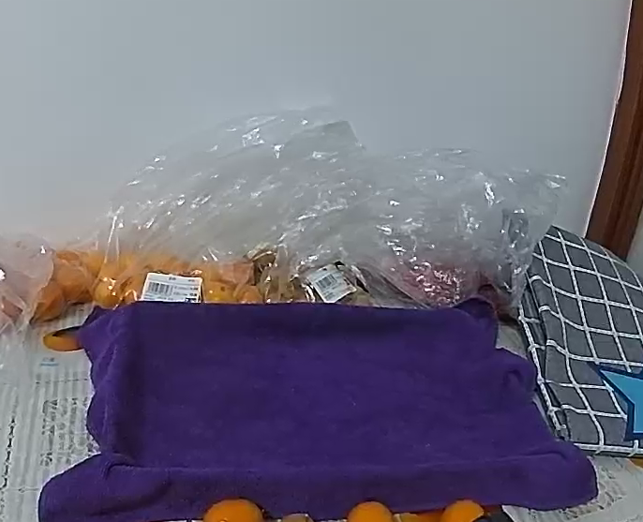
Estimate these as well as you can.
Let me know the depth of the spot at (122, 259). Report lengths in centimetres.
55.4 centimetres
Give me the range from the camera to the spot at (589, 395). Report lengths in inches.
19.4 inches
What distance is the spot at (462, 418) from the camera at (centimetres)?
46.3 centimetres
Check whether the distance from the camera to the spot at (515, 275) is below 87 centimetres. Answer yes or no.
yes
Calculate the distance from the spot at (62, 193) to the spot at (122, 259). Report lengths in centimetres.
11.1 centimetres
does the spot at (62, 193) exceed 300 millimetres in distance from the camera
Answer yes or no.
yes
